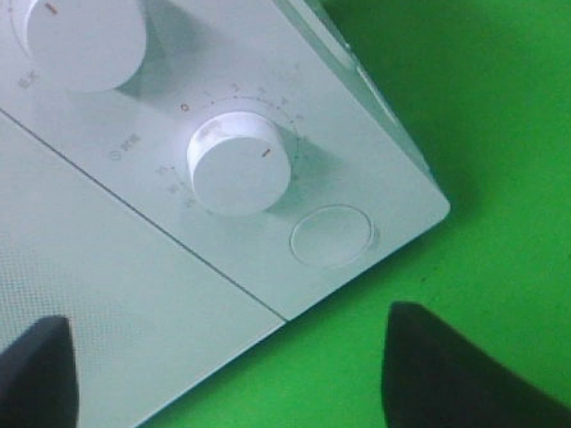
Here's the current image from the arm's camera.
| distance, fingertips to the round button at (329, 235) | 16.0 cm |
